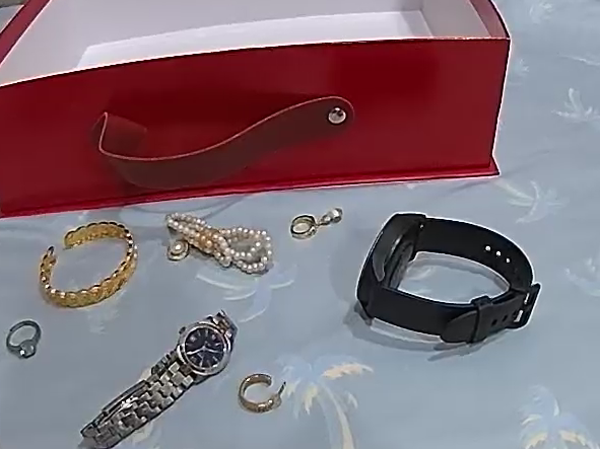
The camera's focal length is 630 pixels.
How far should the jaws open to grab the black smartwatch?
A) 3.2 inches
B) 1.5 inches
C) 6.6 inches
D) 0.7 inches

A

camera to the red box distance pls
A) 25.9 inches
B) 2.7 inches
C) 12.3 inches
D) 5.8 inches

C

